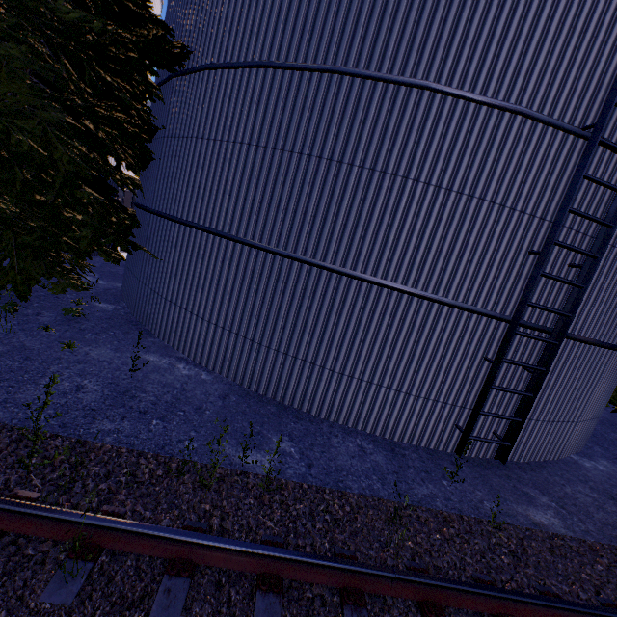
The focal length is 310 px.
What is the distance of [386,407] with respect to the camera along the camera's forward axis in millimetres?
5785

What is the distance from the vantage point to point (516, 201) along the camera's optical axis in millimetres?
5035

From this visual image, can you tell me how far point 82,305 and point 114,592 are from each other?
7465 millimetres

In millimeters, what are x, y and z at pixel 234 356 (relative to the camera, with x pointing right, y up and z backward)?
(-1504, -973, -6293)

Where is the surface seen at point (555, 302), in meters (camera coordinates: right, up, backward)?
(4.46, 0.11, -5.56)

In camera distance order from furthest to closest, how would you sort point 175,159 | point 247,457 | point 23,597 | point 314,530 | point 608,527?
point 175,159
point 608,527
point 247,457
point 314,530
point 23,597

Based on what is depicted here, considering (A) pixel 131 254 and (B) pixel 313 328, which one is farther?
(A) pixel 131 254

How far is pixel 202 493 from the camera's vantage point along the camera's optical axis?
3.47m

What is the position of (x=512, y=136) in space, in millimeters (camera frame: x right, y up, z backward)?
(3176, 2680, -4805)

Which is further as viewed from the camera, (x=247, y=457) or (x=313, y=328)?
(x=313, y=328)

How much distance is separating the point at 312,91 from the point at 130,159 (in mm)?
5607

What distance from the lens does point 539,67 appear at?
15.1 feet

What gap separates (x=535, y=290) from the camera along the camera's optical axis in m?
5.40

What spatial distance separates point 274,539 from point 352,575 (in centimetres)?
80

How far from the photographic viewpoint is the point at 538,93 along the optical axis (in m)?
4.70

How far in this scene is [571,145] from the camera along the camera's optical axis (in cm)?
489

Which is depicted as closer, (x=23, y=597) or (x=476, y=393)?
(x=23, y=597)

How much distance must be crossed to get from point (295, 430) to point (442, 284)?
3.55 meters

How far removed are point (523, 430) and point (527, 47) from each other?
665cm

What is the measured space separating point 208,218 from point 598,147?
6873 mm

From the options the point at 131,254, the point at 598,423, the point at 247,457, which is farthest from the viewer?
the point at 598,423

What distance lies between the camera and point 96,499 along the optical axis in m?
3.00

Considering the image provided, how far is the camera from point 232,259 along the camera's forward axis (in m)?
6.12
